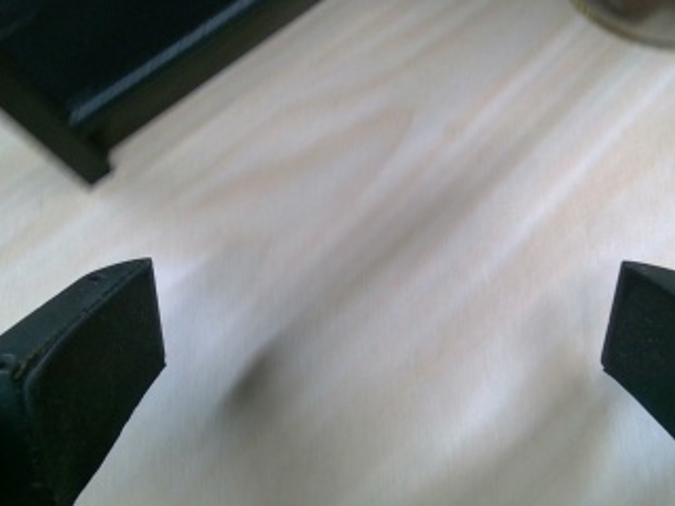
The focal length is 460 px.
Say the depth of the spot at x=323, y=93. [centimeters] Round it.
Its depth is about 15 centimeters.
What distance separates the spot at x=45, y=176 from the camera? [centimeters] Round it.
Maybe 15 centimeters.
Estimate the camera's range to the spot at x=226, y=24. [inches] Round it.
About 6 inches from the camera.
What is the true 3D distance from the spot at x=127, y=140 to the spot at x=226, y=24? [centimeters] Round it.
Roughly 5 centimeters in a straight line.
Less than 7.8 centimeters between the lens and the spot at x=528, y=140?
no
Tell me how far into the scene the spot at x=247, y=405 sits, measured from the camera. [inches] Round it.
That's 4 inches.
